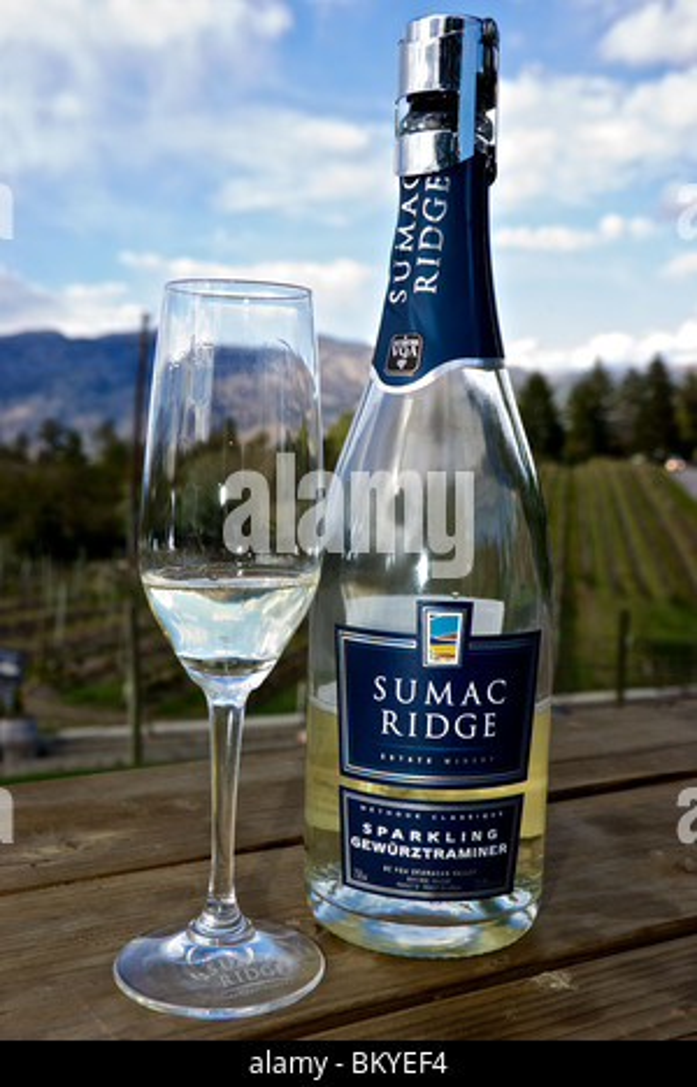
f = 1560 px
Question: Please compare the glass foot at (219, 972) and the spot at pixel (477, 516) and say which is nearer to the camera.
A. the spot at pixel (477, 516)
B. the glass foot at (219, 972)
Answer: B. the glass foot at (219, 972)

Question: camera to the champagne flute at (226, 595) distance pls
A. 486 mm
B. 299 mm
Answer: A. 486 mm

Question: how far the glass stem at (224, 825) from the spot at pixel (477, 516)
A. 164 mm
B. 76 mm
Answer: A. 164 mm

